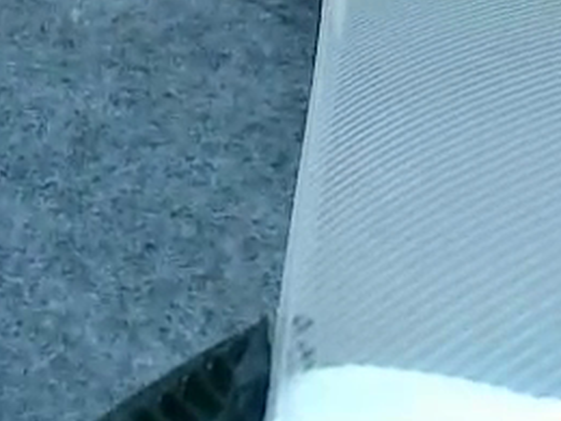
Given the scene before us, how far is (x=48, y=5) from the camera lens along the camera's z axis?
274 millimetres

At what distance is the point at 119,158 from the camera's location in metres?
0.260

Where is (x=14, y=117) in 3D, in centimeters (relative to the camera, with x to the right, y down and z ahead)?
(-7.1, -2.5, 26.4)

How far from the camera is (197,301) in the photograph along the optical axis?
0.247 meters

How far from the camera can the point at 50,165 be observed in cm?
26.0

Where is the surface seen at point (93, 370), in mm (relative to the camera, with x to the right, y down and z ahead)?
(-46, 39, 243)

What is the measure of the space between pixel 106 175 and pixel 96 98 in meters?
0.023

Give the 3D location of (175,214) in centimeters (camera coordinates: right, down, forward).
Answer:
(-2.7, 0.1, 25.4)

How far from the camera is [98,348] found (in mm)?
244

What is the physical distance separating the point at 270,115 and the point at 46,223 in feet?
0.214

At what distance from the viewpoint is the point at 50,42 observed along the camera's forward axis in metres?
0.271

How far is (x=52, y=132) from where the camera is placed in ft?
0.861

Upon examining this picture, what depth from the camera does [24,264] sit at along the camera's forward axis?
0.252 metres

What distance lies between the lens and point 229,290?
0.248 metres
